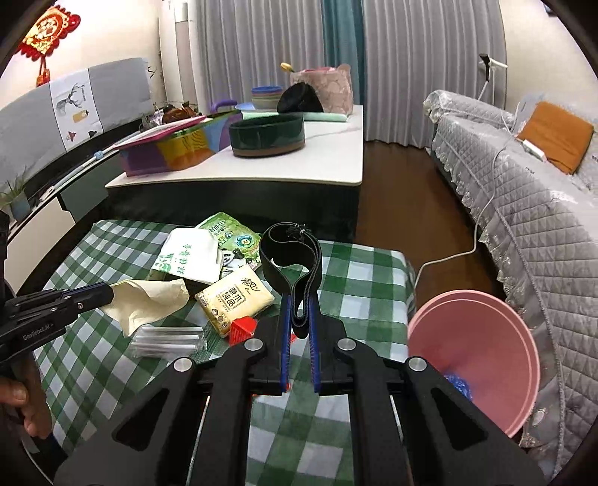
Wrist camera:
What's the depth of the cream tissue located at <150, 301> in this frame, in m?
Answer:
about 0.182 metres
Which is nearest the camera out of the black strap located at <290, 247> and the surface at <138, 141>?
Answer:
the black strap located at <290, 247>
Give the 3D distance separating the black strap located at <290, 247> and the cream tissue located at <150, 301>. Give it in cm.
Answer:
about 15.2 centimetres
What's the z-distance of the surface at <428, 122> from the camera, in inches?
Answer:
about 62.8 inches
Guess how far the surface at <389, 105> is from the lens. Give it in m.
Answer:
about 1.634 metres
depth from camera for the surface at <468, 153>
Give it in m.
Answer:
about 0.781 metres
